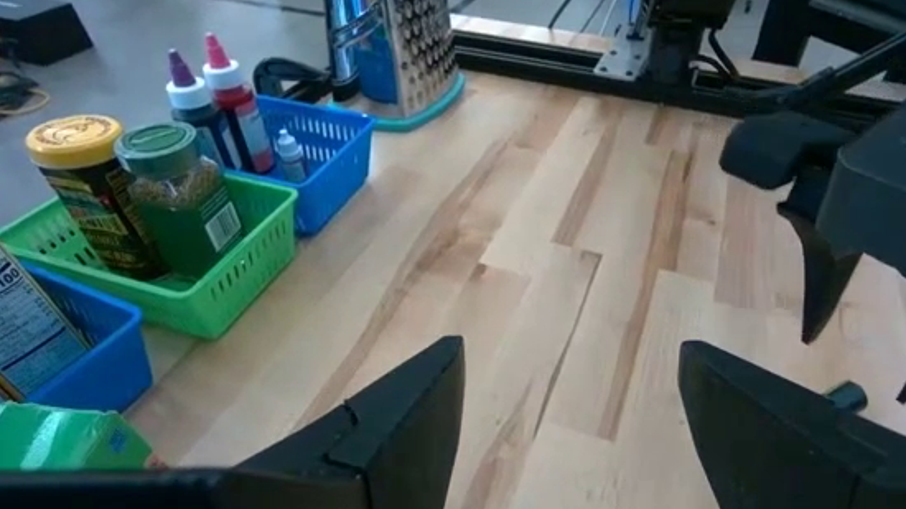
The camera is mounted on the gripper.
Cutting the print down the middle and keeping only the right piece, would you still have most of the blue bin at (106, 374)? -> no
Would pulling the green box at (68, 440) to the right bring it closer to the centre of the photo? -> yes
